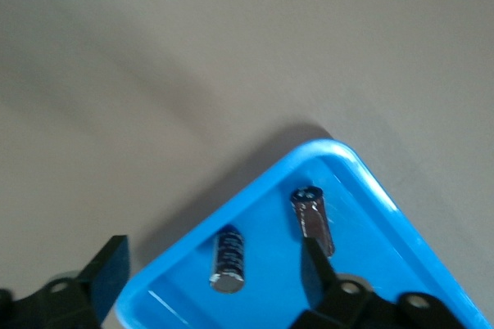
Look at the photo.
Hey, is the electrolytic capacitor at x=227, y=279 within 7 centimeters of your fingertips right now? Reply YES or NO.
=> NO.
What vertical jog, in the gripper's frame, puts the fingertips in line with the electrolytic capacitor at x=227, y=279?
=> Down 6.3 centimeters.
